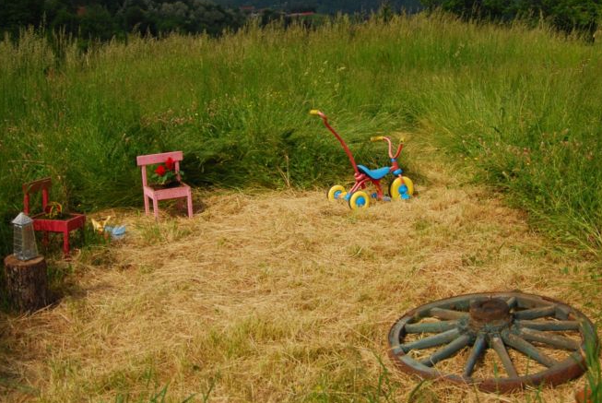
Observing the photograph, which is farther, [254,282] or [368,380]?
[254,282]

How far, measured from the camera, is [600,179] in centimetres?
421

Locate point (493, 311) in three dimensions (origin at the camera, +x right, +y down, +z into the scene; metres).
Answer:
(0.88, 0.50, 3.20)

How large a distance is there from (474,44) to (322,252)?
5841 mm

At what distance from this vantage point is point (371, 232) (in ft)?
15.9

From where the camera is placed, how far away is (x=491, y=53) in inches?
360

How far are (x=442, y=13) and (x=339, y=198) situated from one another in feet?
21.3

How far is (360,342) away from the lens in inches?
132

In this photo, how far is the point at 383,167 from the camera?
5888mm

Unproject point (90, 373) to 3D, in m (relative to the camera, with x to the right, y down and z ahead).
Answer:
(-0.93, 0.76, 3.15)

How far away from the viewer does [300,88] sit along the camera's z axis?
23.7 ft

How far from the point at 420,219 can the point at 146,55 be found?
15.5 feet

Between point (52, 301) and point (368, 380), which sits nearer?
point (368, 380)

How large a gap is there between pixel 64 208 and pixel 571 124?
3.74m

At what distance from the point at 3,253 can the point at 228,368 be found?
70.2 inches

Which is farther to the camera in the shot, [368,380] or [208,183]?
[208,183]

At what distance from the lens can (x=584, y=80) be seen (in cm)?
580

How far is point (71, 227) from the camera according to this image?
177 inches

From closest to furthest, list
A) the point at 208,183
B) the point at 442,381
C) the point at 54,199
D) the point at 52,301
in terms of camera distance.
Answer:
the point at 442,381
the point at 52,301
the point at 54,199
the point at 208,183

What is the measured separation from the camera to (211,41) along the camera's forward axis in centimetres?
897

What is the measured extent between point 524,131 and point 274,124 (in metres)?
2.12

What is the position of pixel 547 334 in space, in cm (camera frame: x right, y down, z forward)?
(110, 59, 312)

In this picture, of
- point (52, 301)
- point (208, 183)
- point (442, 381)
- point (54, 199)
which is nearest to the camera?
point (442, 381)
